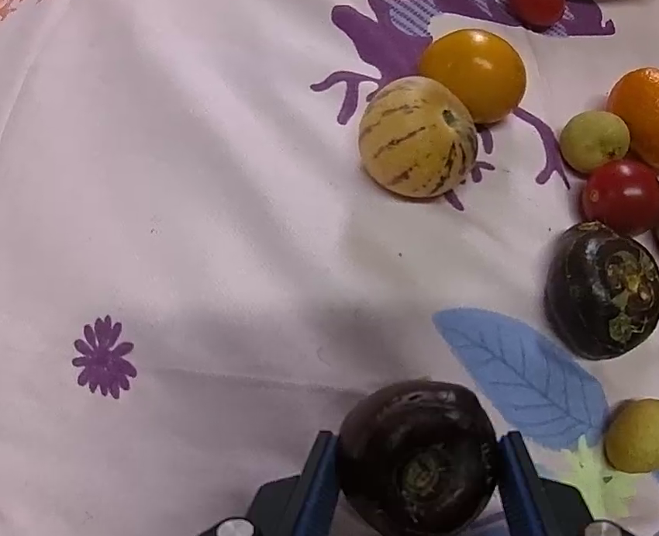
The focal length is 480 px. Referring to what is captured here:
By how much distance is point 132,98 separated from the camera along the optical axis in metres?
0.186

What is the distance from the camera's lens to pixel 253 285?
0.515 ft

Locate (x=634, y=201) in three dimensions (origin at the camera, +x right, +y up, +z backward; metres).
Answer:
(0.108, 0.027, -0.146)

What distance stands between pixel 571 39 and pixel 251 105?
0.165 metres

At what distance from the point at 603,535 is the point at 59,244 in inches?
7.44

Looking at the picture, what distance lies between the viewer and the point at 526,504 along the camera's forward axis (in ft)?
0.258

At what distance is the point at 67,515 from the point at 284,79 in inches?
7.19

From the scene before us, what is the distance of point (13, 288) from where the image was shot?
0.511ft

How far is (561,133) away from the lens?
7.16 inches

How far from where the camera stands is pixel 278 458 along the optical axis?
13.6cm

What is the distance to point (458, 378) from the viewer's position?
146 millimetres

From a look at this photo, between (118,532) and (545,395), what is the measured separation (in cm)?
15.0

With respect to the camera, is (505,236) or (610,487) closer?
(610,487)

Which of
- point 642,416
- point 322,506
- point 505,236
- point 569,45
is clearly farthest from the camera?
point 569,45

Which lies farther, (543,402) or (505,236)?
(505,236)

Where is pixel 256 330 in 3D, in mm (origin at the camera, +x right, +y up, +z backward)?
(-24, -20, -151)

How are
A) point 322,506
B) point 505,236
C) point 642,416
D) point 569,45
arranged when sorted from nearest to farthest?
point 322,506 < point 642,416 < point 505,236 < point 569,45

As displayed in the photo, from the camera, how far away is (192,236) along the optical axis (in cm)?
16.3

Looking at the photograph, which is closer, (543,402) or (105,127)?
(543,402)

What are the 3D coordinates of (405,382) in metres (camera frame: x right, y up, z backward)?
(0.019, -0.029, -0.116)

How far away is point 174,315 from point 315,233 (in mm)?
55

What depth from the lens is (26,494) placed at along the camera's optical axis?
0.129m

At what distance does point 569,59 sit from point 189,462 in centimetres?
24.0
